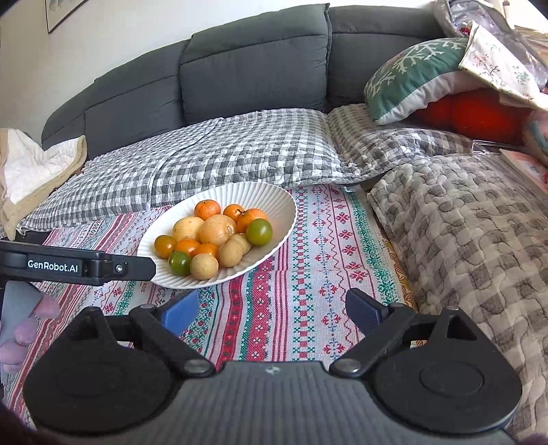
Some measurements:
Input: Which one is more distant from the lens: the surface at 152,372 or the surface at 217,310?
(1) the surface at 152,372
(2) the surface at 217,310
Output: 2
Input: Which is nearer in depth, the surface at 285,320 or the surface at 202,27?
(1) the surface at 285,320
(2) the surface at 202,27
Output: 1
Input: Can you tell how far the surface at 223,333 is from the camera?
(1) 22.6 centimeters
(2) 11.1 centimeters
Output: 1
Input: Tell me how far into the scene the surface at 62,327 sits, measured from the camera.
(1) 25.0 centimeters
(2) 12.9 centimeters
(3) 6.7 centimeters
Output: 1
